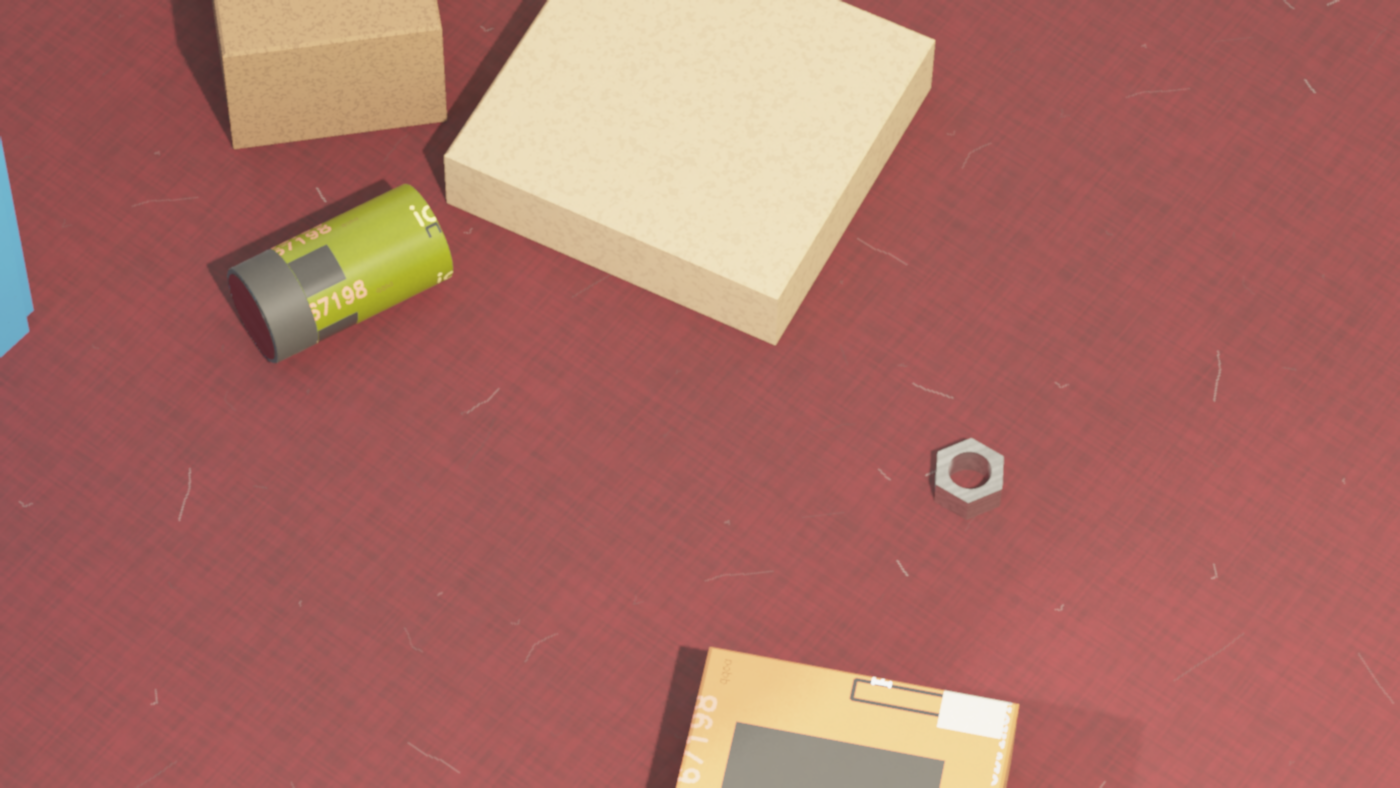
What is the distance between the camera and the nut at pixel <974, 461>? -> around 116.4 cm
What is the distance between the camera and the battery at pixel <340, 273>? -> around 116.8 cm
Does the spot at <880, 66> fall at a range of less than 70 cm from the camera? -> no
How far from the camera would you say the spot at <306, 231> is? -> around 117.9 cm
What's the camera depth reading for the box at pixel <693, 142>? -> around 119.3 cm
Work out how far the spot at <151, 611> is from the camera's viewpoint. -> around 114.4 cm
